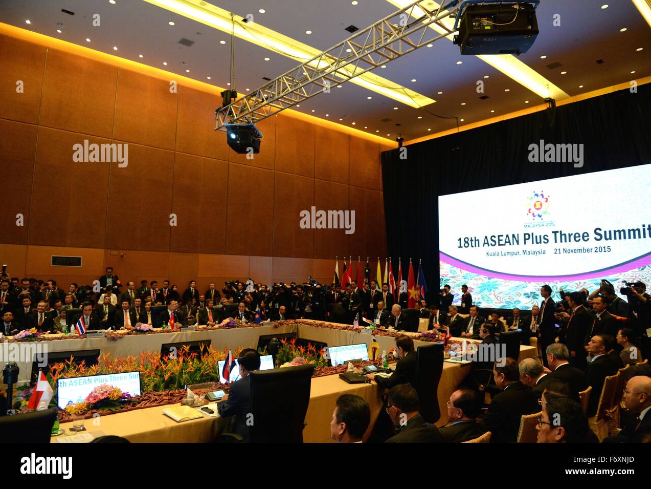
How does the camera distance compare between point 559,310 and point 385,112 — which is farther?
point 385,112

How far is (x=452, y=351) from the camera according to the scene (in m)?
5.12

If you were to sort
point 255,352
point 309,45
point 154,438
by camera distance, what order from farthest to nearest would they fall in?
point 309,45, point 255,352, point 154,438

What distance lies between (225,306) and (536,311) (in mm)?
6076

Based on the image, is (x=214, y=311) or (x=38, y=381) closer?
(x=38, y=381)

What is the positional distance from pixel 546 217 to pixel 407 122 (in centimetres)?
522

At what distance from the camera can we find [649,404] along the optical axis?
2.46 metres

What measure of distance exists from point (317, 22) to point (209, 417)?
7278 mm

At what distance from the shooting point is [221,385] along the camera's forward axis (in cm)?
349

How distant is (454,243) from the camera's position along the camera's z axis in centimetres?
1216

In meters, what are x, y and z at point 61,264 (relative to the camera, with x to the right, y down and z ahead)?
(-5.77, 0.45, 9.37)

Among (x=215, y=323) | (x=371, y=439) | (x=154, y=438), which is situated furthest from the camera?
(x=215, y=323)

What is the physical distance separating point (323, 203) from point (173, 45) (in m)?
6.54

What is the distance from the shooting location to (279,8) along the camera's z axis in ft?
24.4

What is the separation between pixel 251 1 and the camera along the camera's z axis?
286 inches

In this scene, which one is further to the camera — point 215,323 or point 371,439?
point 215,323

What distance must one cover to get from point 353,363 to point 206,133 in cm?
900

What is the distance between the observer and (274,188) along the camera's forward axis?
505 inches

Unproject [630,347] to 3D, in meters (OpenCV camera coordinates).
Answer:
(3.08, 1.04, 4.30)

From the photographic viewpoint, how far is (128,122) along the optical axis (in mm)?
10365

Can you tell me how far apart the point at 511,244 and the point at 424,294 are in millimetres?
2875

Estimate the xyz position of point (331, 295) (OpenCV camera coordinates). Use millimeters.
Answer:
(150, 1352, 11296)

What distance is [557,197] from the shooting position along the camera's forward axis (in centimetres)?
999
